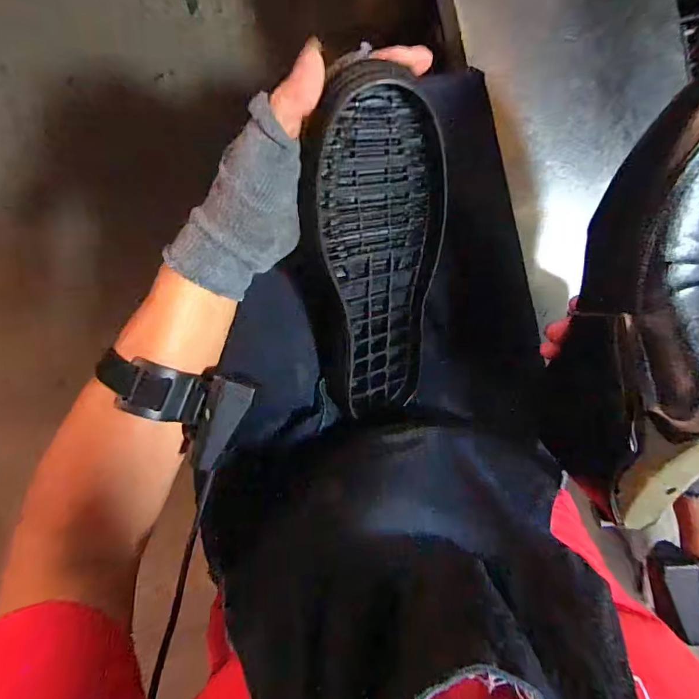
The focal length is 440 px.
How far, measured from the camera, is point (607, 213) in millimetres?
281

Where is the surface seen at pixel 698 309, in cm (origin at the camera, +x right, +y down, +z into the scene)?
(20.3, -2.4, 25.4)

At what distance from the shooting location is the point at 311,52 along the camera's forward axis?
0.236 m

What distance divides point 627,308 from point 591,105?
0.921ft

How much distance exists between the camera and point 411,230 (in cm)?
35.5

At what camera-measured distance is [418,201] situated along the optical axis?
0.341 meters

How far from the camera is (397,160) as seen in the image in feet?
1.015

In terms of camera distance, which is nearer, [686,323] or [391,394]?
[686,323]

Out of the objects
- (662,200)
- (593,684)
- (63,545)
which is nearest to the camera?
(593,684)

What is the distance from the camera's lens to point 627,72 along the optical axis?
424 millimetres

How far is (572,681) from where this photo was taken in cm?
22.7

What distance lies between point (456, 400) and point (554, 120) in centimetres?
30.3

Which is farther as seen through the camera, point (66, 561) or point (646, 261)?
point (66, 561)

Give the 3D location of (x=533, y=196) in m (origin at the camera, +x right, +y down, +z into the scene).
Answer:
(0.190, -0.159, 0.448)

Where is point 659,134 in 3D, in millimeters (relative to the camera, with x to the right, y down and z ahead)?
(180, -126, 251)

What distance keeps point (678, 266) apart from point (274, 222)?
0.249m

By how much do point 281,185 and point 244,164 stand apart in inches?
1.09

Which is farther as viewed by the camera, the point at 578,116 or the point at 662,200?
the point at 578,116

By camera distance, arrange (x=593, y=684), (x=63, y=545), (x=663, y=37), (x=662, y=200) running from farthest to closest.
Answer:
(x=663, y=37)
(x=63, y=545)
(x=662, y=200)
(x=593, y=684)

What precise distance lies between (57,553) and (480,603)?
262 millimetres

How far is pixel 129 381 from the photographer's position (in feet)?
0.967

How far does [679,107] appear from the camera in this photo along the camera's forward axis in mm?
242

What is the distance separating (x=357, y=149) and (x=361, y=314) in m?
0.136
